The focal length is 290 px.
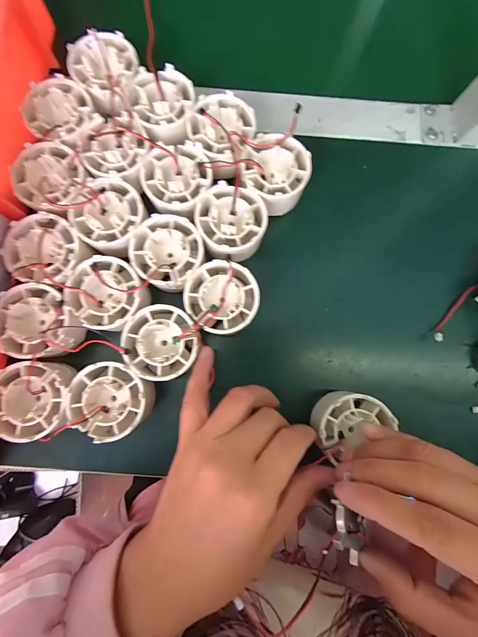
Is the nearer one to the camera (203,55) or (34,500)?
(203,55)

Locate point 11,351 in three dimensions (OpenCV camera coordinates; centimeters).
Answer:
(-15.5, 2.3, 20.1)

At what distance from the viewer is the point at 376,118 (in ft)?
0.91

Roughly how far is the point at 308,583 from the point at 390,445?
0.12 m

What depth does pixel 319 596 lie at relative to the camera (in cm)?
19.5

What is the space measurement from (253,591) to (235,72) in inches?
32.34

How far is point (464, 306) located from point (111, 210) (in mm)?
300

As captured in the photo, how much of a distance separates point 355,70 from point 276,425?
0.79 meters

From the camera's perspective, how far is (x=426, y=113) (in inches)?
10.71

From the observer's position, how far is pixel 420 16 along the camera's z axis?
525 millimetres

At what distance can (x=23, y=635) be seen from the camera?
0.501 feet

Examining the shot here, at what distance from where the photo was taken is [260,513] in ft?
0.47

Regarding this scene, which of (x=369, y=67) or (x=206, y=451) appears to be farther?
(x=369, y=67)

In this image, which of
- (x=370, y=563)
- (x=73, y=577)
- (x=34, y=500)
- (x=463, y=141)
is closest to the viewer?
(x=370, y=563)

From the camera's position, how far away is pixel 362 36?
0.59 meters

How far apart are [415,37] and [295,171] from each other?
598 mm

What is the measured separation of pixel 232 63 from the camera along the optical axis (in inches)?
24.13

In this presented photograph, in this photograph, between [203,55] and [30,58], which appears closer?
[30,58]

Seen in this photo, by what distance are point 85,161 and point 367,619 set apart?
14.12 inches

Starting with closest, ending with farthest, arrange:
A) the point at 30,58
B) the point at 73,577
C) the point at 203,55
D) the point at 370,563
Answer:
1. the point at 370,563
2. the point at 73,577
3. the point at 30,58
4. the point at 203,55

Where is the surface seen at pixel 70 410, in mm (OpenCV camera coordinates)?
(-114, 62, 199)

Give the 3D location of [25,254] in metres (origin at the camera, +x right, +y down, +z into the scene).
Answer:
(-0.150, -0.045, 0.206)

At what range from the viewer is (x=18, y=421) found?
197 mm
